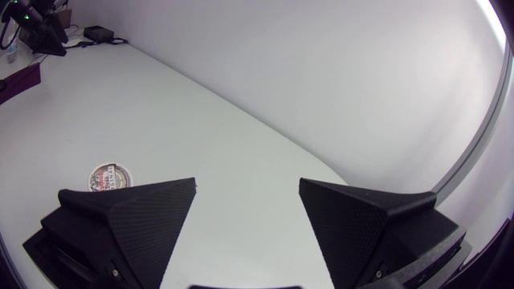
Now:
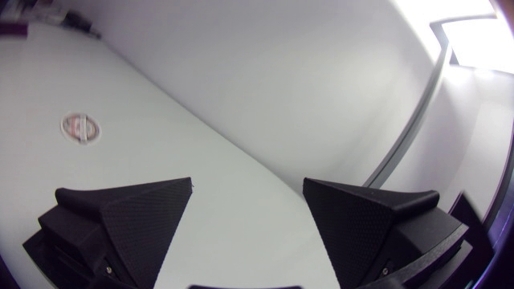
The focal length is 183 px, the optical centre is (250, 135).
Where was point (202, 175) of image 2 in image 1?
[253, 206]
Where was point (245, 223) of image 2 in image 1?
[293, 259]
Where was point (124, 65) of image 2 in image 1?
[158, 67]
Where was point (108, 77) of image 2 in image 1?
[139, 93]
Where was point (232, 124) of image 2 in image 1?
[290, 120]
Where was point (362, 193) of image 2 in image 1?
on the gripper
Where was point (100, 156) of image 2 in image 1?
hidden
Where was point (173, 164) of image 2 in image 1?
[218, 202]
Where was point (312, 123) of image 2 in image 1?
[381, 116]
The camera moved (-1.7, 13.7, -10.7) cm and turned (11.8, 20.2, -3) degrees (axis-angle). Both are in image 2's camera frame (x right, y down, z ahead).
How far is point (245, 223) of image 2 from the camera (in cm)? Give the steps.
Match in image 1: (293, 259)
Lens distortion: too large to triangulate
Depth by eye: about 38.2 cm
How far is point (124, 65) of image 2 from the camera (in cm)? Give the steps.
Match in image 1: (158, 67)
Lens distortion: too large to triangulate
Depth by eye: about 67.4 cm
